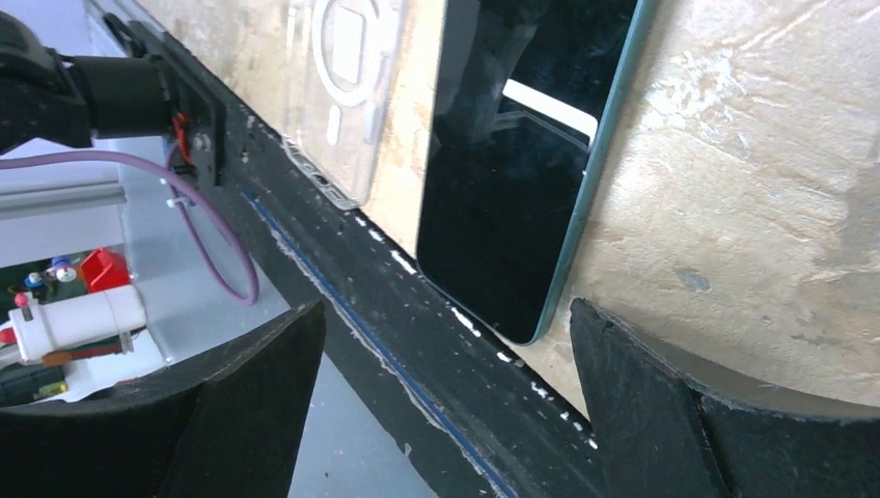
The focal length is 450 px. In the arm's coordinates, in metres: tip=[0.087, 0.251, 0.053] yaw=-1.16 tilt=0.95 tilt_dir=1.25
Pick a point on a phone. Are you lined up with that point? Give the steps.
Phone: at (539, 56)
Where the gripper would land if it went straight down: (512, 307)
Error right in the picture ≈ 0.014 m
Error up in the picture ≈ 0.087 m
Picture right, in the arm's axes = (cos(yaw), sin(yaw)) = (cos(-1.16), sin(-1.16)) = (0.399, -0.917)
Picture up, in the arm's axes = (-sin(yaw), cos(yaw)) = (0.917, 0.399)
Move = error right * picture right + error up * picture up = 0.014 * (0.399, -0.917) + 0.087 * (0.917, 0.399) = (0.085, 0.022) m
New position = tip + move = (0.087, 0.251) + (0.085, 0.022) = (0.172, 0.273) m
Length of the move = sqrt(0.085^2 + 0.022^2) = 0.088 m
Lined up (within 0.02 m)? 0.088 >= 0.02, so no
